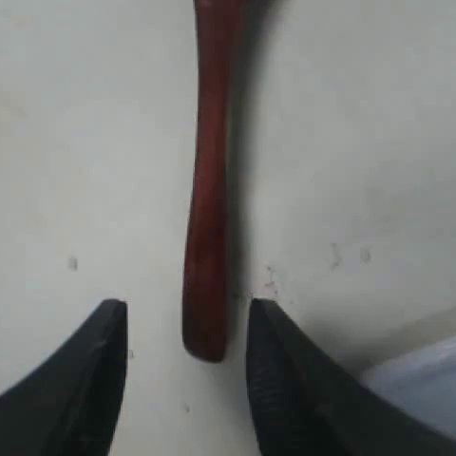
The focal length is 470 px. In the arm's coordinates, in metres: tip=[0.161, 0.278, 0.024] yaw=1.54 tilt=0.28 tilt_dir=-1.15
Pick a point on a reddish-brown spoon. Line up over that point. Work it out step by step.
Reddish-brown spoon: at (218, 16)
Where the gripper would land: (211, 272)
Error right in the image ~ -0.002 m
Error up in the image ~ 0.072 m
Image right, in the arm's axes = (cos(yaw), sin(yaw)) = (cos(1.54), sin(1.54)) = (0.031, 1.000)
Image up, in the arm's axes = (-sin(yaw), cos(yaw)) = (-1.000, 0.031)
Move = error right * image right + error up * image up = -0.002 * (0.031, 1.000) + 0.072 * (-1.000, 0.031) = (-0.072, 0.000) m
New position = tip + move = (0.161, 0.278) + (-0.072, 0.000) = (0.089, 0.278) m
Distance to move = sqrt((-0.072)**2 + 0.000**2) = 0.072 m
Lined up to begin with (within 0.02 m)? 0.072 >= 0.02, so no
